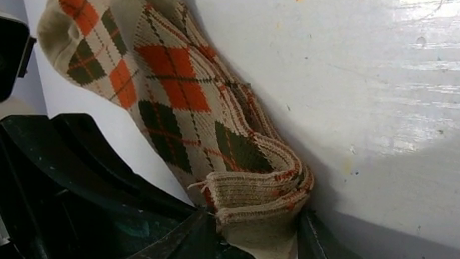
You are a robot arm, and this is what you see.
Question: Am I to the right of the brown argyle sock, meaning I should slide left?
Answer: Yep

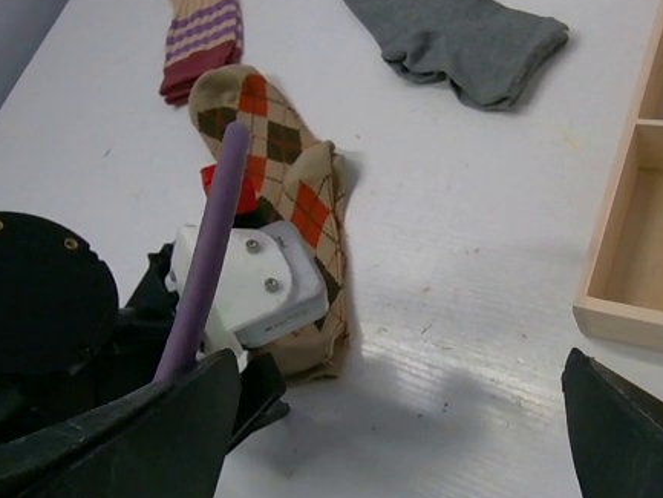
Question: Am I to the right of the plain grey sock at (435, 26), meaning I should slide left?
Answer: Nope

